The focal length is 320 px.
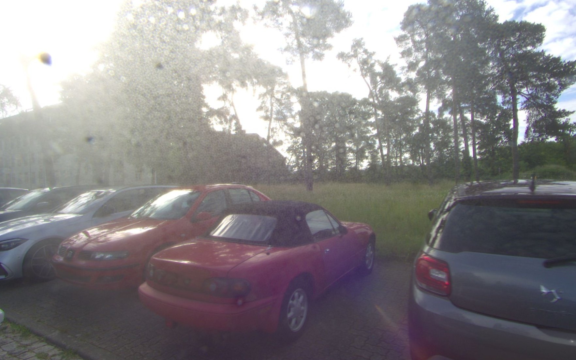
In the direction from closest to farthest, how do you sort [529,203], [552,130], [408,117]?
[529,203], [552,130], [408,117]

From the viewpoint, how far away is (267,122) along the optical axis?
61.4m

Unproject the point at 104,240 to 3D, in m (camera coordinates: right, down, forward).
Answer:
(-2.44, 0.77, 4.21)

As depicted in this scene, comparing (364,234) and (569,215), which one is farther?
(364,234)

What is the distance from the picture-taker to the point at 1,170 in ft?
230

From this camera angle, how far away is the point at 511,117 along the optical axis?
36.4 m

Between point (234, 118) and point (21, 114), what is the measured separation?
68.8 ft

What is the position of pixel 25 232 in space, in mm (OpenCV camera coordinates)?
(-4150, 791, 5037)

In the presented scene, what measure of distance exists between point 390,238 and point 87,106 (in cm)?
1315

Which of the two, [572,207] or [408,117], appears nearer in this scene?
[572,207]

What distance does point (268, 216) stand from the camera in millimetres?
3621

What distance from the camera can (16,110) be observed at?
2295 centimetres

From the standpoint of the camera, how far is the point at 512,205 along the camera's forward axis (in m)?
2.18

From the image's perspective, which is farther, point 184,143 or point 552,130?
point 552,130

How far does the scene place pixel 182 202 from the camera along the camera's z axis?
6.47m

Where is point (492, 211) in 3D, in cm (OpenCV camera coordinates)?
(147, 22, 231)

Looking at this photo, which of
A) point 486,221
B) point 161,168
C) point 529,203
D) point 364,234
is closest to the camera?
point 529,203

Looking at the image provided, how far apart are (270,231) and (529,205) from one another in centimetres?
306

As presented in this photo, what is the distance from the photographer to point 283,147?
5889cm

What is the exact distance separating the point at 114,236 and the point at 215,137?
12593mm

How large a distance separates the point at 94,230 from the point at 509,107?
42678mm

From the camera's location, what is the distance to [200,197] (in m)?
5.38

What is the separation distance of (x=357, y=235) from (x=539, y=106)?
43749mm
